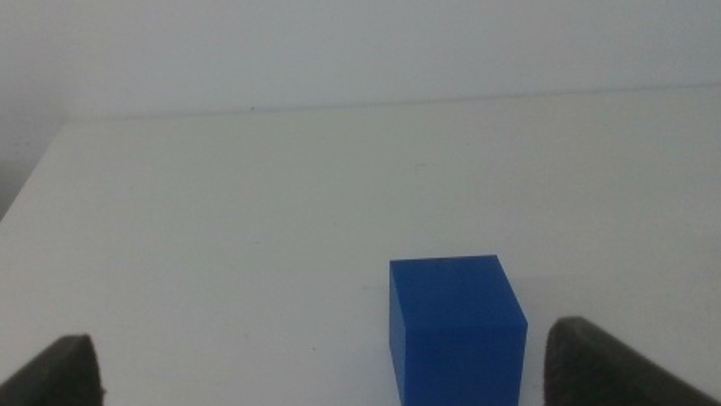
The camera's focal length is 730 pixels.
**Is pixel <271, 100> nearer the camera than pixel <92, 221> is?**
no

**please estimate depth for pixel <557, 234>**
About 45.3cm.

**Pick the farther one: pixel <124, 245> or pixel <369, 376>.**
pixel <124, 245>

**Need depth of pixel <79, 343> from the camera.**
Somewhere near 11.0cm.

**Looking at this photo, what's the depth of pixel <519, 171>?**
Looks like 52.4cm.

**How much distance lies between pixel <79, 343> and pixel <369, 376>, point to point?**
~25.1cm

